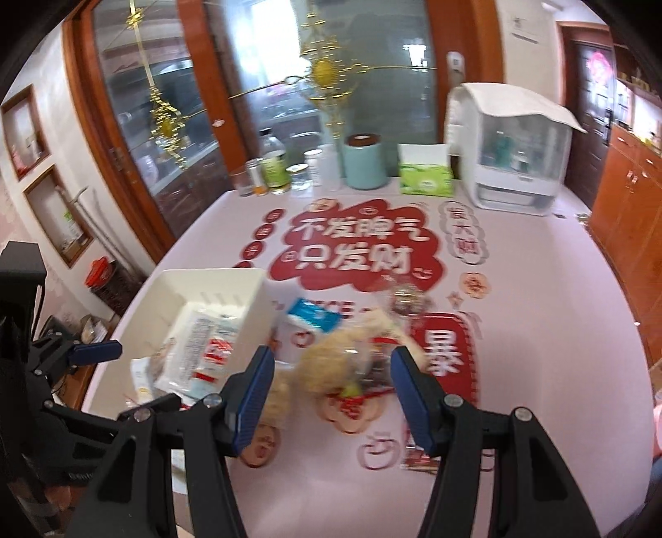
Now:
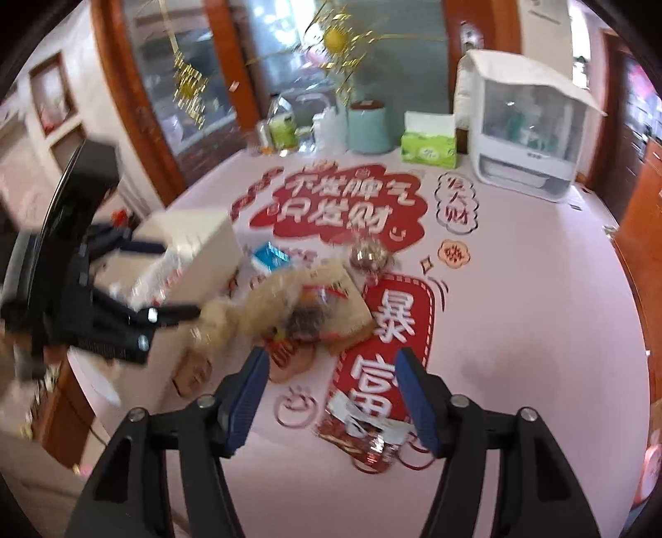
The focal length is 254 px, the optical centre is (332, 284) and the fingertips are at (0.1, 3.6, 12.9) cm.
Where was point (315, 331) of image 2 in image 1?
[387, 383]
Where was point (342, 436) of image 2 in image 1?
[429, 463]
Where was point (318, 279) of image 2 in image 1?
[368, 330]
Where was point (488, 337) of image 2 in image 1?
[519, 354]
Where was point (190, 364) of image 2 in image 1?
[255, 435]
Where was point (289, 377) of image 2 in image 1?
[365, 426]
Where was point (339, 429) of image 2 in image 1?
[425, 459]
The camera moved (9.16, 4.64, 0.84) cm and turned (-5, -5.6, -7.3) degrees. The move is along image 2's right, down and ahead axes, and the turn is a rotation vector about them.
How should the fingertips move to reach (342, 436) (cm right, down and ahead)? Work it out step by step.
Match in image 1: (429, 463)
Lens distortion: too large to triangulate
Estimated depth ≈ 20.1 cm
Right of the camera ≈ 0.9 cm
Down from the camera ≈ 13.7 cm
Offset = (right, down, depth) − fingertips = (0.9, 13.7, 20.1) − (0.1, 3.6, 12.9) = (0.8, 10.1, 7.2) cm
Would closing now pinch that exact spot? no
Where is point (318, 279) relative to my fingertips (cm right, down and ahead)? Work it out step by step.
Match in image 1: (368, 330)
Lens distortion: small
Without the rotation = (368, 330) rotated by (5, 5.6, 7.3) degrees = (388, 314)
Disparity in x = 388 − 318 = 70 px
Pixels from centre = 388 − 332 = 56 px
Depth = (focal length × move right − pixels from centre × move ahead) ÷ disparity = (254 × 9.16 − 56 × 0.84) ÷ 70 = (2326.64 − 47.04) ÷ 70 = 2279.6 ÷ 70 = 32.6 cm
Right of the camera = (x − centre x) × depth ÷ focal length = (318 − 332) × 32.6 ÷ 254 = -1.8 cm
Down from the camera = (y − centre y) × depth ÷ focal length = (279 − 284) × 32.6 ÷ 254 = -0.6 cm
Offset = (right, down, depth) − fingertips = (-1.8, -0.6, 32.6) − (0.1, 3.6, 12.9) = (-1.9, -4.2, 19.7) cm
Would closing now pinch that exact spot? no
